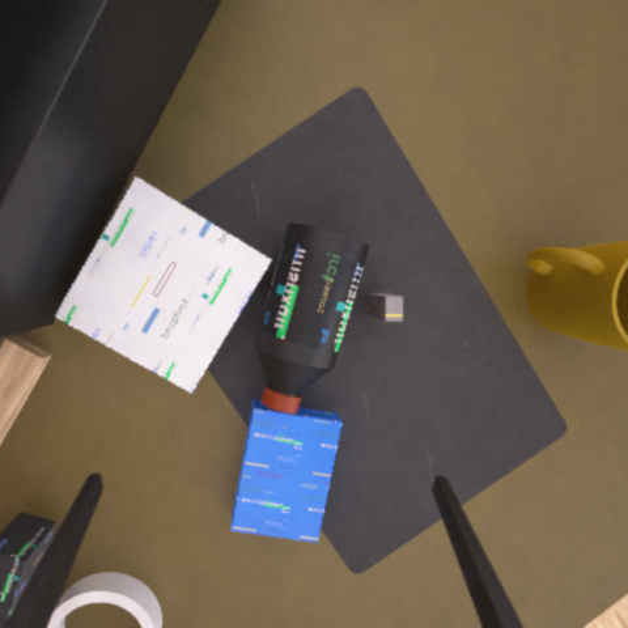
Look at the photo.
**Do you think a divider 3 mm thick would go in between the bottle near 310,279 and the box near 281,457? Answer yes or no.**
Yes.

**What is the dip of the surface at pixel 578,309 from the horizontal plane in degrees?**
89

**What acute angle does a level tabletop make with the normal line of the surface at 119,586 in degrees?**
1

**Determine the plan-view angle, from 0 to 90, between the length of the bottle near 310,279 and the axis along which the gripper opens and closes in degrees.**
75

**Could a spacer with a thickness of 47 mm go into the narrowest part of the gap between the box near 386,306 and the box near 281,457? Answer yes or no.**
Yes.

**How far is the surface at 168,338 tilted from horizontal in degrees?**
0

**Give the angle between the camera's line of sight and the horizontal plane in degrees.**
80

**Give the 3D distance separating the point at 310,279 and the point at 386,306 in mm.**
63

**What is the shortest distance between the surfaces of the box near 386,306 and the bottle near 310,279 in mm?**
17

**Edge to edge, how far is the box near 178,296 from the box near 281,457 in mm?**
51

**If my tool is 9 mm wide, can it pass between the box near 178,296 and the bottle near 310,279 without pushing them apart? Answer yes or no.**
No.

